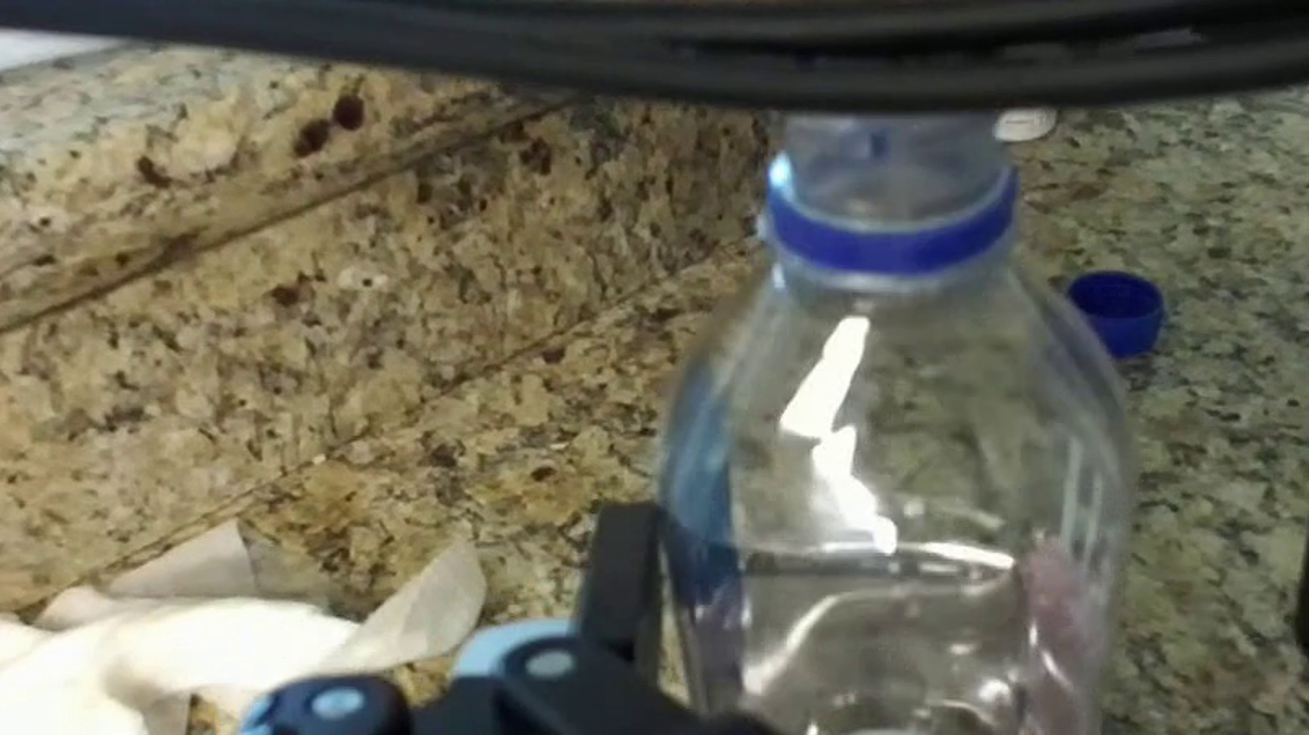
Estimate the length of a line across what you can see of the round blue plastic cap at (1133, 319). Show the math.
Real size ≈ 3.1 cm
Edges: (1097, 272), (1153, 346)
Size in the image = sqrt((1153 - 1097)^2 + (346 - 272)^2) = 93 px
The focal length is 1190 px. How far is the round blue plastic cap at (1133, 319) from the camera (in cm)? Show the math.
Depth = focal length * real size / size in the image = 1190 * 3.1 / 93 = 39.7 cm
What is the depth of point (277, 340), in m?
0.33
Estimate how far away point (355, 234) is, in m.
0.33
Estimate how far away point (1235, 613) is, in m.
0.30
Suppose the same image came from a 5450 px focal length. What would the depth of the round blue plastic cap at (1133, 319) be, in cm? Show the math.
Depth = focal length * real size / size in the image = 5450 * 3.1 / 93 = 181.7 cm
